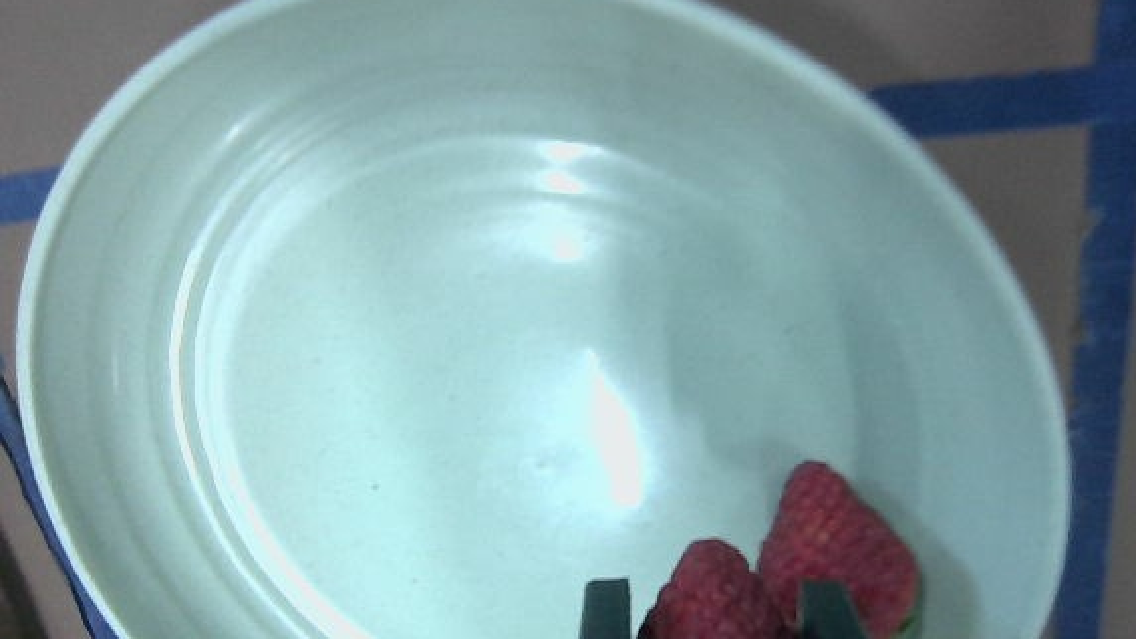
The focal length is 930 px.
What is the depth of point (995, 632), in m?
0.18
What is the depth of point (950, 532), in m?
0.18
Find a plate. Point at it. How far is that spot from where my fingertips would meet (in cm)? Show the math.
Where the fingertips would meet: at (718, 638), depth ≈ 15.9 cm
Plate: at (461, 282), depth ≈ 18.0 cm
Forward = object depth - fingertip depth = 18.0 - 15.9 = 2.1 cm
Right of the fingertips ≈ -4.8 cm
Down from the fingertips ≈ -6.4 cm
Straight-line distance = √(forward² + right² + down²) = √(2.1² + (-4.8)² + (-6.4)²) = 8.3 cm
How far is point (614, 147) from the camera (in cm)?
16.4
